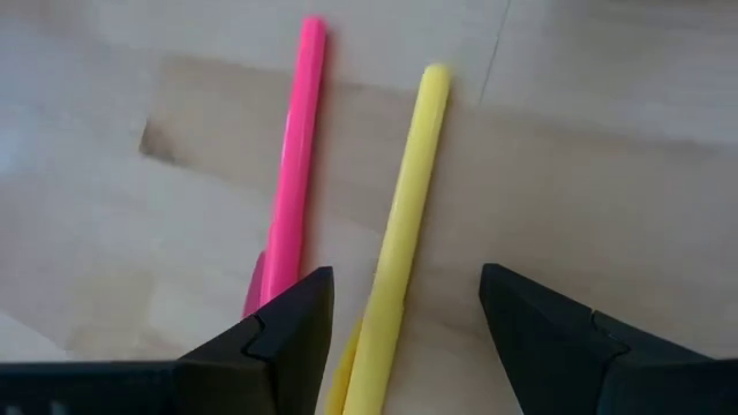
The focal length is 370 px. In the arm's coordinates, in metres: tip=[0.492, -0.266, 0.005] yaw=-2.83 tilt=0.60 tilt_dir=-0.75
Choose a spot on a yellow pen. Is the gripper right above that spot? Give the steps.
Yellow pen: pixel (396, 236)
Going straight down, the gripper lands at: (406, 276)
Gap right in the image: about -0.003 m
Gap up in the image: about 0.011 m
Image right, in the arm's axes = (cos(yaw), sin(yaw)) = (cos(-2.83), sin(-2.83)) = (-0.952, -0.307)
Image up, in the arm's axes = (-sin(yaw), cos(yaw)) = (0.307, -0.952)
Move = gap right * image right + gap up * image up = -0.003 * (-0.952, -0.307) + 0.011 * (0.307, -0.952) = (0.006, -0.010) m
Target = tip + move = (0.492, -0.266) + (0.006, -0.010) = (0.498, -0.276) m
Distance to move = sqrt(0.006^2 + (-0.010)^2) = 0.012 m
Lined up (within 0.02 m)? 0.012 < 0.02, so yes
